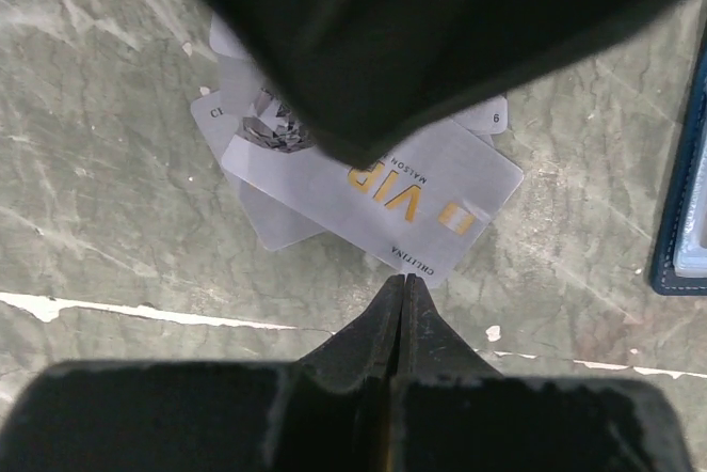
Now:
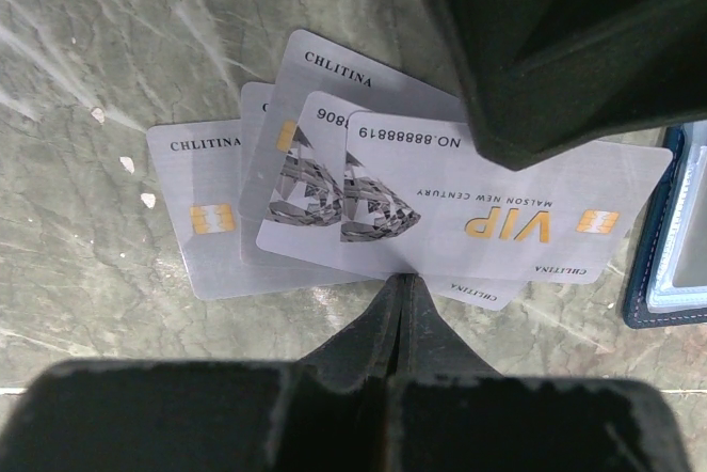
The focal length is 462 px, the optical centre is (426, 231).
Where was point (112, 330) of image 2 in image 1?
[174, 252]
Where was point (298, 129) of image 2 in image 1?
hidden
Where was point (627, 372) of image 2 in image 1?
[656, 348]
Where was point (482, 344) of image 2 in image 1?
[510, 300]
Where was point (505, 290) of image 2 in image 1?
[533, 245]
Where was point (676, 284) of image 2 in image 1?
[704, 245]
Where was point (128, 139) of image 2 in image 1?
[209, 71]
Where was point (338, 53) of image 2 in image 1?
hidden
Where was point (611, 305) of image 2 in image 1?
[639, 271]
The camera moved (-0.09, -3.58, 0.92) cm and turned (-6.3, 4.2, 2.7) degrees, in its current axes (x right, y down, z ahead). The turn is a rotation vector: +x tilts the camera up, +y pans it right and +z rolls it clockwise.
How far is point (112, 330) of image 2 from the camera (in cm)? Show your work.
In image 1: (174, 252)
Lens distortion: small
Corrected for the turn = (174, 252) rotated by (6.3, -4.2, -2.7) degrees = (128, 214)
Parallax in y = 214 - 330 = -116 px
Pixels from centre = 214 - 231 = -17 px
Depth = (focal length × move down - pixels from centre × move ahead) / parallax = (462 × (-3.58) - (-17) × 0.92) / (-116) = (-1653.96 - (-15.64)) / (-116) = -1638.32 / (-116) = 14.1 cm
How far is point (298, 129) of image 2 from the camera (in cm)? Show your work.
In image 1: hidden, so can't triangulate
Estimated depth ≈ 12.0 cm
